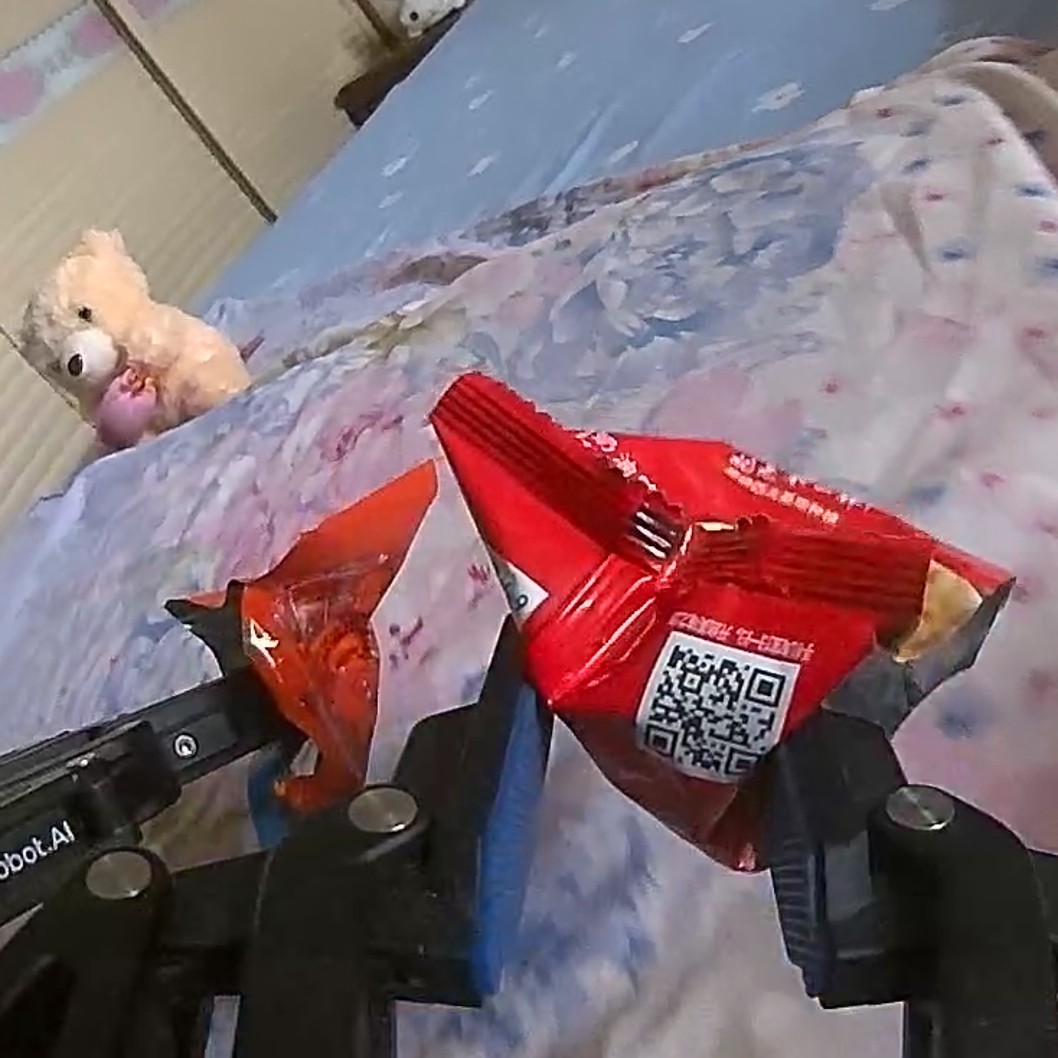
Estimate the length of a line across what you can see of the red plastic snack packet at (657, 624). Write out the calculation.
Real size ≈ 4.2 cm
Edge pixels: (591, 756), (744, 454)
Size in the image = √((744 - 591)² + (756 - 454)²) = 339 px
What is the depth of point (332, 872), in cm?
6.5
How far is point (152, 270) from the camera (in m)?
1.708
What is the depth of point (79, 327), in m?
0.590
